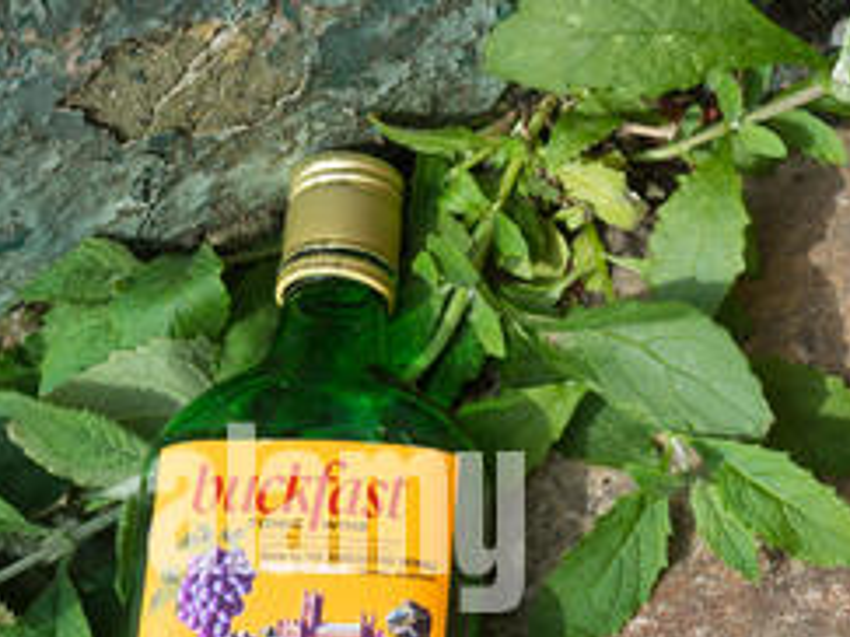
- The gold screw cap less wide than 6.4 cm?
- yep
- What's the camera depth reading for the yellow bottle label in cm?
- 59.0 cm
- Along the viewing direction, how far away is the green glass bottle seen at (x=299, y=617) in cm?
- 59.0 cm
